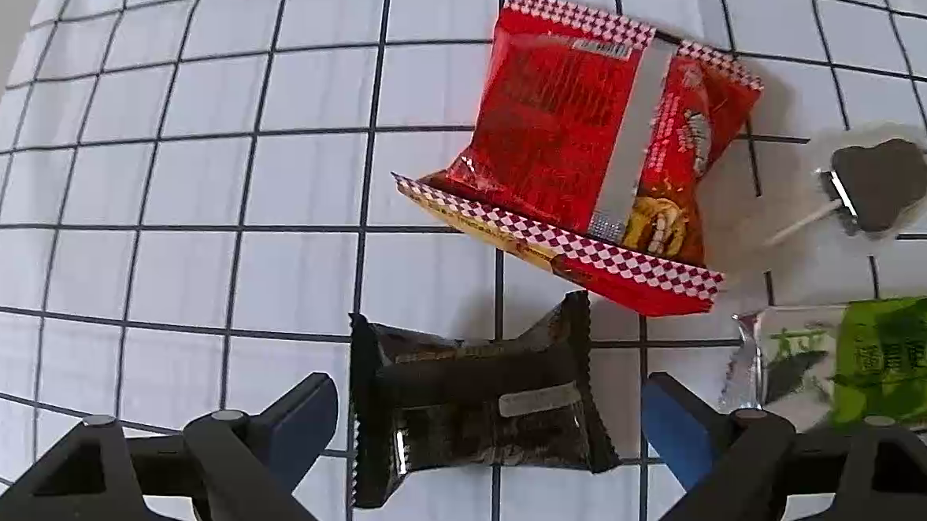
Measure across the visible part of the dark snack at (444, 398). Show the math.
Real size: about 6.9 cm
Endpoints: (354, 413), (589, 376)
Apparent size = sqrt((589 - 354)^2 + (413 - 376)^2) = 238 px
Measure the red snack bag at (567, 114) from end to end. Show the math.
Real size: about 7.5 cm
Endpoints: (485, 86), (712, 164)
Apparent size = sqrt((712 - 485)^2 + (164 - 86)^2) = 240 px
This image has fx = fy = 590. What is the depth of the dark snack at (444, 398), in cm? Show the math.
Distance from the camera = focal length * real size / apparent size = 590 * 6.9 / 238 = 17.1 cm
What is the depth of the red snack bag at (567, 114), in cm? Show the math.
Distance from the camera = focal length * real size / apparent size = 590 * 7.5 / 240 = 18.4 cm
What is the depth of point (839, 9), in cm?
22.6
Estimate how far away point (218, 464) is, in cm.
8.1
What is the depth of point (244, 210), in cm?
20.6
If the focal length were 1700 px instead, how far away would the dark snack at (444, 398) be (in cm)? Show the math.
Distance from the camera = focal length * real size / apparent size = 1700 * 6.9 / 238 = 49.3 cm
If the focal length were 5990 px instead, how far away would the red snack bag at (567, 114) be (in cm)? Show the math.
Distance from the camera = focal length * real size / apparent size = 5990 * 7.5 / 240 = 187.2 cm
